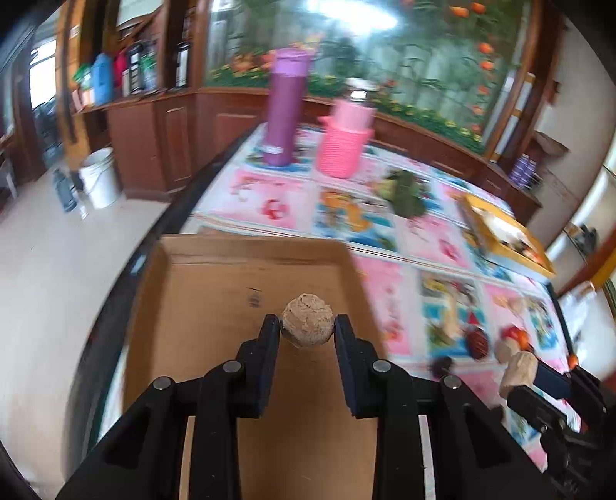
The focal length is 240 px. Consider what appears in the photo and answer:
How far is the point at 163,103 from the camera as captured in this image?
2.952 feet

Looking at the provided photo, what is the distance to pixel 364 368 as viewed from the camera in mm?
82

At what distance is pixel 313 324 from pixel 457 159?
150.2 centimetres

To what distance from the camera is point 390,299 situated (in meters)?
0.266

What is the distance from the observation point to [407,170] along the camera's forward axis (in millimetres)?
500

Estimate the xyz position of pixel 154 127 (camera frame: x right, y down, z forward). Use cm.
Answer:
(-85.0, -73.5, 96.6)

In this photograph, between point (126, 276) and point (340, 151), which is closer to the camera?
point (126, 276)

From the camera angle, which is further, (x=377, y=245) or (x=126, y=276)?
(x=377, y=245)

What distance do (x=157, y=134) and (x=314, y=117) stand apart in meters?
0.890

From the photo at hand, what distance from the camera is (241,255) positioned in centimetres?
24.7

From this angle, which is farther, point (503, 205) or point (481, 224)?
point (503, 205)

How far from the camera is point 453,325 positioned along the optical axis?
254 millimetres

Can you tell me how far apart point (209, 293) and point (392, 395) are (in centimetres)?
20.3

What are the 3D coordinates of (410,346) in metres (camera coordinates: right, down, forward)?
(0.113, 0.096, 0.229)

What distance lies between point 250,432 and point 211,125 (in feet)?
4.709

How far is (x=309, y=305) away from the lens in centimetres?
12.0

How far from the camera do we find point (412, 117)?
3.478ft

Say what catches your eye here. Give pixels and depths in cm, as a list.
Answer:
- shallow cardboard box (216, 285): 23.1 cm
- round tan chunk (308, 324): 11.4 cm
- table (270, 200): 34.5 cm
